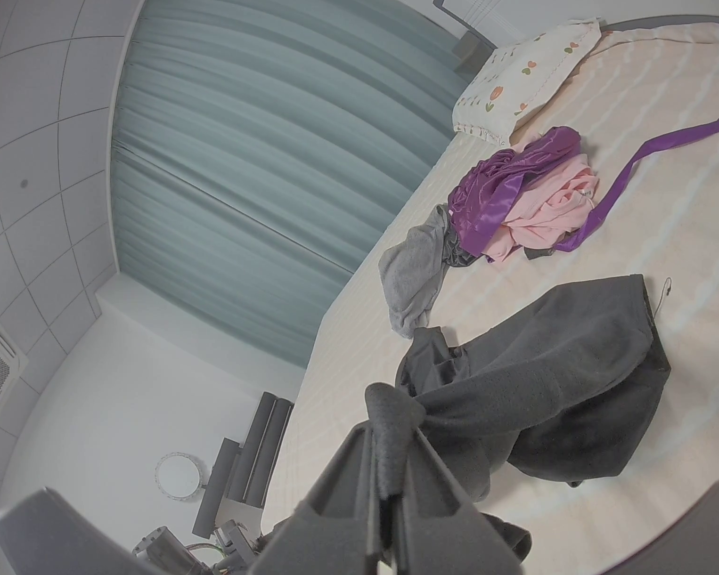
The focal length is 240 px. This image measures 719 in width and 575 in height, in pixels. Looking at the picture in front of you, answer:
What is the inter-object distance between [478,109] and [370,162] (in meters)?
0.94

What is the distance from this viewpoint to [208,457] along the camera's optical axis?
2026mm

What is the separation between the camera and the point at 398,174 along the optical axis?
146.0cm

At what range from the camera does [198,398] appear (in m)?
2.36

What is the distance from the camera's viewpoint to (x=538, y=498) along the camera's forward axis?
142 mm

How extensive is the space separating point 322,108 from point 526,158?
140.7cm

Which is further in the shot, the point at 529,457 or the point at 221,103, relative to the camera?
the point at 221,103

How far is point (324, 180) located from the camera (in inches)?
60.89

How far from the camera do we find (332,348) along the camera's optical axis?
1118 mm

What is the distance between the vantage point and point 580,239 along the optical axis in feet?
0.75

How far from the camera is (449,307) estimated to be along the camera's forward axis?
452 mm

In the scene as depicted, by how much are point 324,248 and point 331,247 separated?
2.44 inches

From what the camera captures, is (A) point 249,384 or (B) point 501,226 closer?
(B) point 501,226

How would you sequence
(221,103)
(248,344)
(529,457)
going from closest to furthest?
(529,457)
(221,103)
(248,344)

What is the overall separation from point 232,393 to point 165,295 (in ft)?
4.68

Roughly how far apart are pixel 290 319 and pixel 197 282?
1064 mm

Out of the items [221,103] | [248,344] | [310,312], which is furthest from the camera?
[248,344]

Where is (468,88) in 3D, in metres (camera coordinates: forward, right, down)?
(0.815, 0.448, -0.863)

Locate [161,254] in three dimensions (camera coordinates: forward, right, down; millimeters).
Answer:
(2129, -2041, -354)

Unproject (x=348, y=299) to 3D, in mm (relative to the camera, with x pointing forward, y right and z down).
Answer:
(1361, -62, 66)

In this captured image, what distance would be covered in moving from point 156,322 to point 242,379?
121.8cm

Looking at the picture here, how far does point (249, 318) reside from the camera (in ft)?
8.25

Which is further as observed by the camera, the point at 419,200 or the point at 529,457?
the point at 419,200
